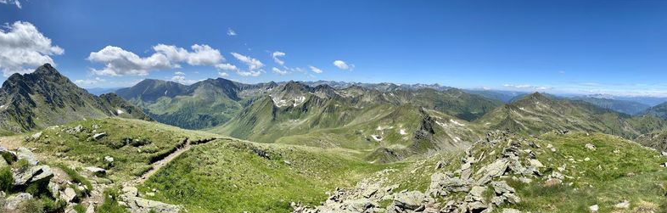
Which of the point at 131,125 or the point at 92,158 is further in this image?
the point at 131,125

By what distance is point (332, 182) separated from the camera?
200 feet

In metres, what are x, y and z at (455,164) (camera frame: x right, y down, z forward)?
(15.45, 7.32, 42.49)

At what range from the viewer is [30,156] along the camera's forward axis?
23.6 meters

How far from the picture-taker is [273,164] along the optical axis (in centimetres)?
5942

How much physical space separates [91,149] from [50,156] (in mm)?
4204

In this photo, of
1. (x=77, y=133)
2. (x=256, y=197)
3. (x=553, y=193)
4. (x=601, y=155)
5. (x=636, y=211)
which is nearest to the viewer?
(x=636, y=211)

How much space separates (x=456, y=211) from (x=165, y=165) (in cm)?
3410

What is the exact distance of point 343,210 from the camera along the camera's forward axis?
103 feet

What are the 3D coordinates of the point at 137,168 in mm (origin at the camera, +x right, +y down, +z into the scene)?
(-23506, 7405, 40142)

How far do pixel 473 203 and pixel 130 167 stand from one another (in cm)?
3801

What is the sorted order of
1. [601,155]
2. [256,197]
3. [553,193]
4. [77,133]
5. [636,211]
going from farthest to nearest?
[77,133]
[256,197]
[601,155]
[553,193]
[636,211]

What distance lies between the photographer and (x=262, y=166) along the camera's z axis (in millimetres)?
55048

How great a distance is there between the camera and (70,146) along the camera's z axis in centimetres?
4411

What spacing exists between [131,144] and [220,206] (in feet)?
71.8

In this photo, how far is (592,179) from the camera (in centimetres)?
2747

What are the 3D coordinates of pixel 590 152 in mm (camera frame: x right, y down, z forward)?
(26083, 4652, 33995)

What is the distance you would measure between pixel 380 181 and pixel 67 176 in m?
42.4

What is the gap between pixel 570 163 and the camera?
30.9 metres

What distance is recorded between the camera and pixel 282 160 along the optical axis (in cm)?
6407

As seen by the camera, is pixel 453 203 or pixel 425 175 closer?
pixel 453 203

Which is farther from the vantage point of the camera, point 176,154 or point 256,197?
point 176,154

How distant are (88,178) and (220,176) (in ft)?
52.2
